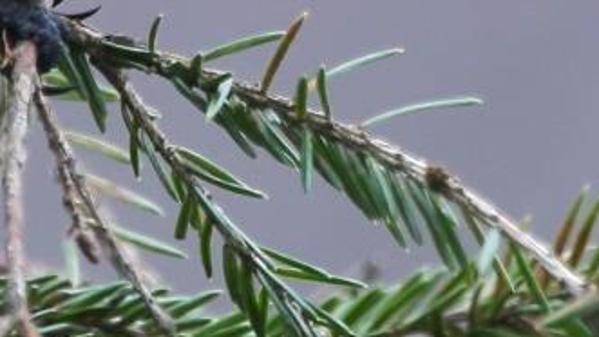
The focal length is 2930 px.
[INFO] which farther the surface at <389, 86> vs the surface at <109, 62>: The surface at <389, 86>.
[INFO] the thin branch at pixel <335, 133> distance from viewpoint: 9.2in.
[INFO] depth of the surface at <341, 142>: 9.2in.
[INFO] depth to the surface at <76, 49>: 9.8in.
